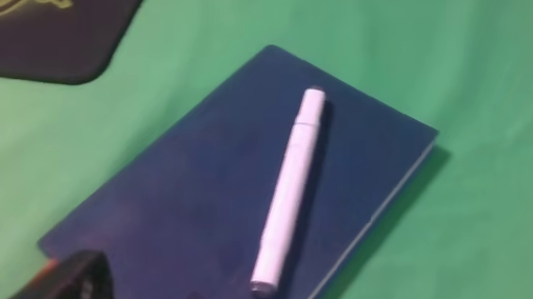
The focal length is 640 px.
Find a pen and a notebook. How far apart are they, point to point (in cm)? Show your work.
Pen: pixel (287, 200), depth: about 39.1 cm
Notebook: pixel (176, 221), depth: about 39.7 cm
Difference in the image plane: about 7.0 cm
Depth difference = 39.7 - 39.1 = 0.6 cm
Straight-line distance = sqrt(difference in the image plane^2 + depth difference^2) = sqrt(7.0^2 + 0.6^2) = 7.0 cm
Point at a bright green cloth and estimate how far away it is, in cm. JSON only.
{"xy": [513, 28], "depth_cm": 53.5}
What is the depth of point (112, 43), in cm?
52.1
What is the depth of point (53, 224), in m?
0.416
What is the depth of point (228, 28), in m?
0.535
